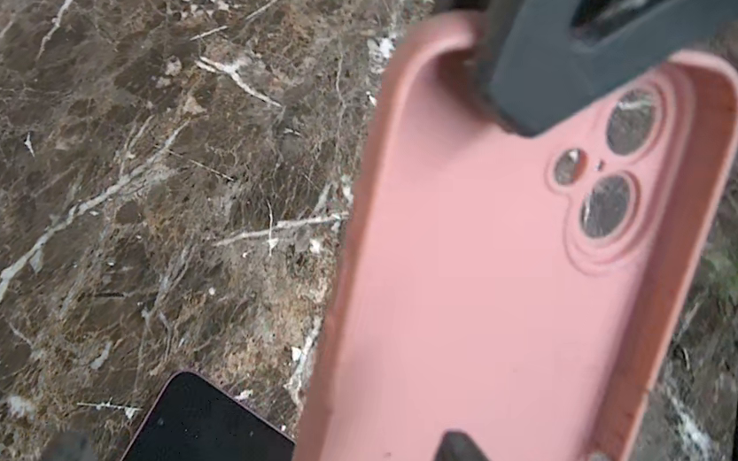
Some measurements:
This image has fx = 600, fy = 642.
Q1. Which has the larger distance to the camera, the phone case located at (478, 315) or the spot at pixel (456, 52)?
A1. Looks like the phone case located at (478, 315).

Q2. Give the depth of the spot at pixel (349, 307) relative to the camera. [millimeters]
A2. Approximately 115 millimeters.

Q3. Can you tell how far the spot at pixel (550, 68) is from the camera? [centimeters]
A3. That's 9.7 centimeters.

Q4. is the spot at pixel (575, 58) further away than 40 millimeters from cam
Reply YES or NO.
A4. YES

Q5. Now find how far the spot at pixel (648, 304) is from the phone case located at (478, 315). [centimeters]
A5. Approximately 4.0 centimeters.

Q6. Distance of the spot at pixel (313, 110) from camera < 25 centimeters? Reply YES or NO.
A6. NO

